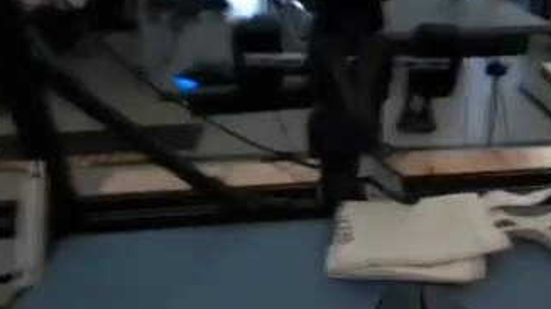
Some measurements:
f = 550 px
Figure out whether the spot at (x=494, y=222) or the spot at (x=298, y=75) is nearer the camera.
[a] the spot at (x=298, y=75) [b] the spot at (x=494, y=222)
a

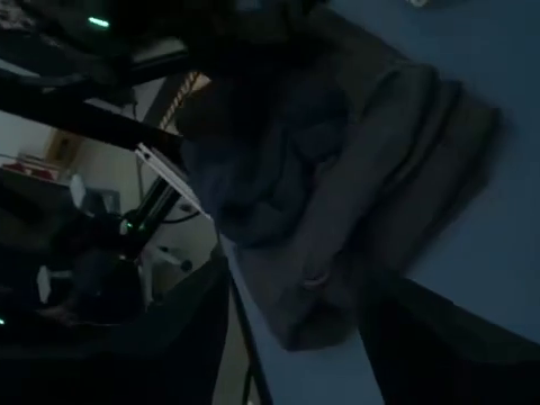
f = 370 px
Figure out whether the spot at (x=111, y=69) or the spot at (x=334, y=380) is nearer the camera.
[a] the spot at (x=334, y=380) [b] the spot at (x=111, y=69)
b

